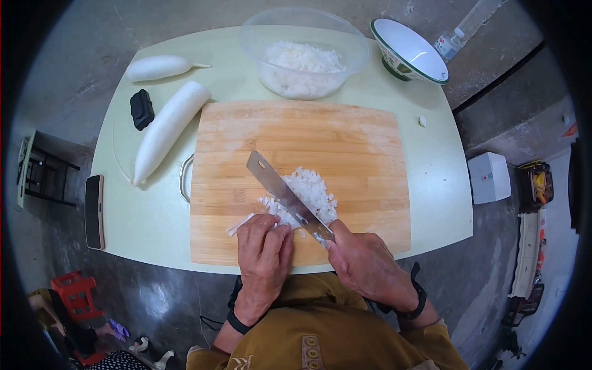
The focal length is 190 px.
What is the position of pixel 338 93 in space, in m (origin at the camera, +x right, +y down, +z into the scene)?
(0.089, -0.189, 0.349)

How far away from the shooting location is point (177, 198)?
28.0cm

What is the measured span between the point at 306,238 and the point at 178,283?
1.016 meters

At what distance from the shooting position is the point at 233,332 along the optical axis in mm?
223

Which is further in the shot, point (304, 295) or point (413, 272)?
point (304, 295)

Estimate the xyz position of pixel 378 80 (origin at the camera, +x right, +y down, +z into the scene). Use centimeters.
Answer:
(20.2, -25.4, 37.5)

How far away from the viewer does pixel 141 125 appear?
0.936 feet

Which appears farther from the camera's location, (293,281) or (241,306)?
(293,281)

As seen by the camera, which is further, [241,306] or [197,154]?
[197,154]

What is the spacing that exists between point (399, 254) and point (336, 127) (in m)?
0.254

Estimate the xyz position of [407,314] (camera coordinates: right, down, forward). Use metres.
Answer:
(0.151, 0.171, 0.175)

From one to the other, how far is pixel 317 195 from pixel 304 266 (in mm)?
109

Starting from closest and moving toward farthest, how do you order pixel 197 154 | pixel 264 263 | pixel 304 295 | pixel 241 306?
1. pixel 264 263
2. pixel 241 306
3. pixel 197 154
4. pixel 304 295

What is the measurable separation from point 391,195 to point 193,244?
13.45 inches

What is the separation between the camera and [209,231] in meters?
0.263

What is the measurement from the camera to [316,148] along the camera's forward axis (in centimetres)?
30.2

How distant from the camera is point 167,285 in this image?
2.733ft

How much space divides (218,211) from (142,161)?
16.5 cm

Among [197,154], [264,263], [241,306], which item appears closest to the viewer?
[264,263]

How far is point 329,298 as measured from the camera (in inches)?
13.47

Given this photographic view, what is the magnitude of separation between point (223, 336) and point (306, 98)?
44.5 centimetres

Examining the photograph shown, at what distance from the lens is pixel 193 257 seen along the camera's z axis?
0.834 ft

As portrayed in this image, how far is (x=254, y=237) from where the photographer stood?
217mm
